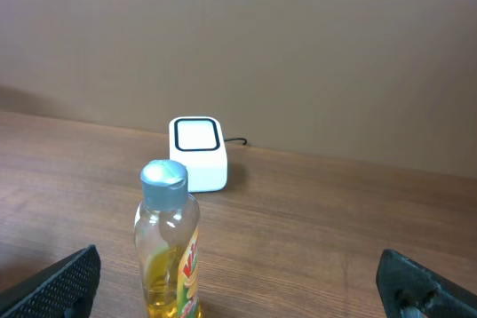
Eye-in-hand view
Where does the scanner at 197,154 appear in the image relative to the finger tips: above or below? above
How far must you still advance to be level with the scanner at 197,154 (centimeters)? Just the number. 34.2
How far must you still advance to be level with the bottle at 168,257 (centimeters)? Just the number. 8.0
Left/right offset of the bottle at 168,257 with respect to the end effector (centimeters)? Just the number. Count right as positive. -4.9
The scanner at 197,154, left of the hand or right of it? left
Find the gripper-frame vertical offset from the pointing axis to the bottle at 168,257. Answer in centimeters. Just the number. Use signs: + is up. -7.5
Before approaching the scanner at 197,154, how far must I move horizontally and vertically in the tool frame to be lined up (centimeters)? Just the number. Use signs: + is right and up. -6.7, -11.2
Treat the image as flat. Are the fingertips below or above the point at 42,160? below
